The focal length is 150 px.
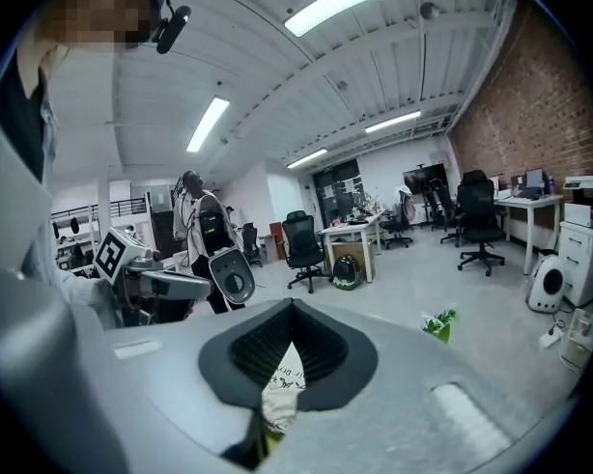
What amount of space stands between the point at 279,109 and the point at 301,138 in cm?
124.7

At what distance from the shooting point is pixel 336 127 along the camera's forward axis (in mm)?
2829

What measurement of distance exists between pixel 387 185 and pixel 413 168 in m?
0.955

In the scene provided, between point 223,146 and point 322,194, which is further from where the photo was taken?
point 322,194

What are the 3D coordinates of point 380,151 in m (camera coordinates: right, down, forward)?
(2.625, -2.640, 3.768)

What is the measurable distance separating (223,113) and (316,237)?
2.501m

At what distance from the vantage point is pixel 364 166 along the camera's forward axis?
418.2 cm

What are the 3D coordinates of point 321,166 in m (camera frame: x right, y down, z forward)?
(0.860, -2.424, 4.668)

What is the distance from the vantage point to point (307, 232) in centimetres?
227.8

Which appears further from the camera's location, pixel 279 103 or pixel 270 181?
pixel 270 181

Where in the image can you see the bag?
[279, 396]

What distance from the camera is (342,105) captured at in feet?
6.737

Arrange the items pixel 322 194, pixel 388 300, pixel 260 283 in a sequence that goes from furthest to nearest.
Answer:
pixel 322 194, pixel 260 283, pixel 388 300

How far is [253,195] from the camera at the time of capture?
4107mm

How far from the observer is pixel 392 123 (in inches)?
83.48

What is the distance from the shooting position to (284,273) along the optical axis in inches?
110.56

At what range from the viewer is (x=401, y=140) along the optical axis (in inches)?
122.52

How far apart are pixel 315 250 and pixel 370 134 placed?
346.8 centimetres
